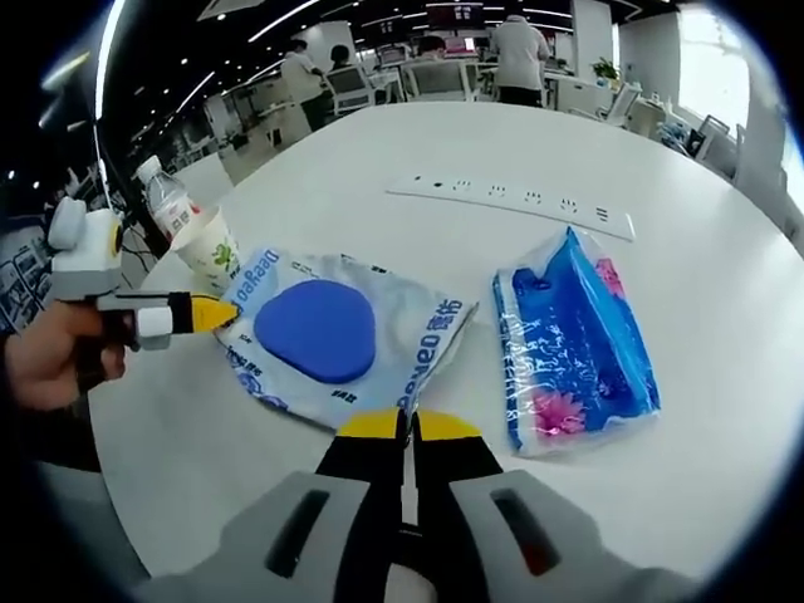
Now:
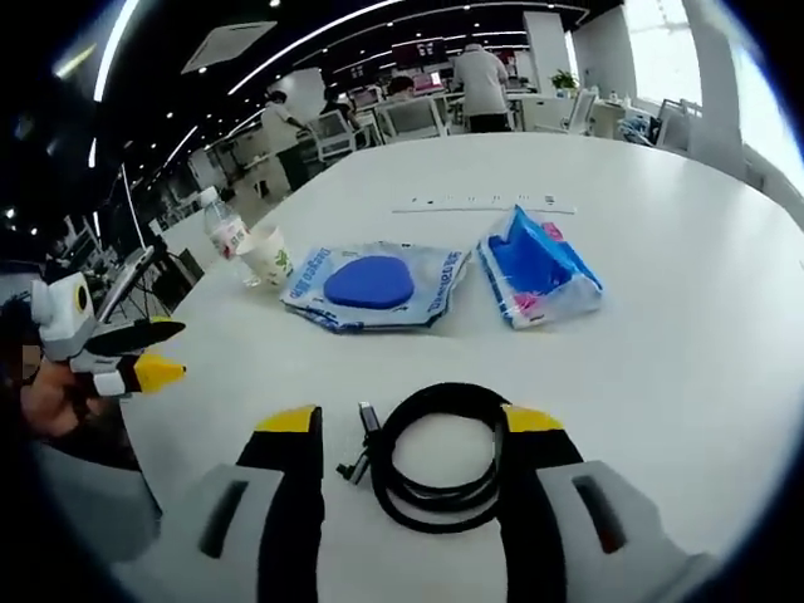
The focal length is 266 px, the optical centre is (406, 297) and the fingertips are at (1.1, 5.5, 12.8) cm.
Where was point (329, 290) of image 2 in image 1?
[260, 328]
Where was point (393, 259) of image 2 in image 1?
[355, 293]
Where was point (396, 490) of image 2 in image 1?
out of view
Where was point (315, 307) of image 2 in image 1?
[239, 350]
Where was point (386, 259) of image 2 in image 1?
[345, 290]
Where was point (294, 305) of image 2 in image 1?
[219, 339]
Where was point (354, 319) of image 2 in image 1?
[279, 392]
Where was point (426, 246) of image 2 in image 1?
[409, 279]
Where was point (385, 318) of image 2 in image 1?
[321, 408]
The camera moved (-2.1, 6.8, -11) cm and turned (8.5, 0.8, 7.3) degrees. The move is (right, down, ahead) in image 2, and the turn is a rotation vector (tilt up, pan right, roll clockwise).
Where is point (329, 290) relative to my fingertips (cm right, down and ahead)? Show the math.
Same point in image 1: (260, 328)
Lens distortion: significant, but it mostly cancels in the depth
With the camera's turn undone = (260, 328) rotated by (-8.5, -0.8, -7.3) degrees = (258, 389)
Disparity in y = 389 - 290 = 99 px
Pixels from centre = 389 - 297 = 92 px
Depth = (focal length * move down - pixels from centre * move ahead) / disparity = (266 * 6.8 - 92 * (-11)) / 99 = (1808.8 - (-1012)) / 99 = 2820.8 / 99 = 28.5 cm
Right of the camera: about -8.5 cm
Down from the camera: about -0.7 cm
From the fingertips = (right, down, depth) - fingertips = (-8.5, -0.7, 28.5) - (1.1, 5.5, 12.8) = (-9.6, -6.2, 15.7) cm
Between the fingers? no
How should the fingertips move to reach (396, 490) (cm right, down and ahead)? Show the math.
Same point in image 1: out of view, so can't triangulate
Depth by eye: about 13.6 cm
Right of the camera: about -0.7 cm
Down from the camera: about 12.3 cm
From the fingertips = (right, down, depth) - fingertips = (-0.7, 12.3, 13.6) - (1.1, 5.5, 12.8) = (-1.8, 6.8, 0.8) cm
Between the fingers? no
